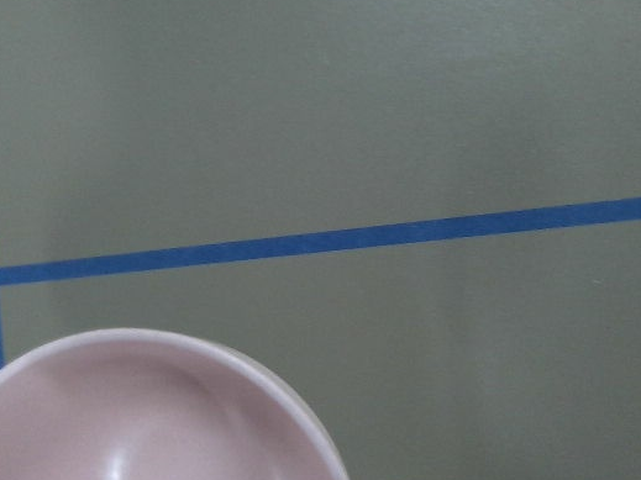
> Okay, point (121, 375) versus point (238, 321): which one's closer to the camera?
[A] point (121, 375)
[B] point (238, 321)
A
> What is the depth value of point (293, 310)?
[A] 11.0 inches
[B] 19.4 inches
A
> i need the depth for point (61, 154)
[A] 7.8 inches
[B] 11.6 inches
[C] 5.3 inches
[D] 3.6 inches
B
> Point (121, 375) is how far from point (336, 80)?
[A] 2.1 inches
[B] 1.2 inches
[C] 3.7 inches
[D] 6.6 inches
D
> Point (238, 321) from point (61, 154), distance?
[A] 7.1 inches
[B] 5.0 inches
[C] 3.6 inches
B
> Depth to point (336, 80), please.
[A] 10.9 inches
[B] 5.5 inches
A
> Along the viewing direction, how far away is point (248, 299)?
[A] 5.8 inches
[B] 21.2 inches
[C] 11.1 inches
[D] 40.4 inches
C
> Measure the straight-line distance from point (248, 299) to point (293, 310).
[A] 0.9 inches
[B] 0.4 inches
A
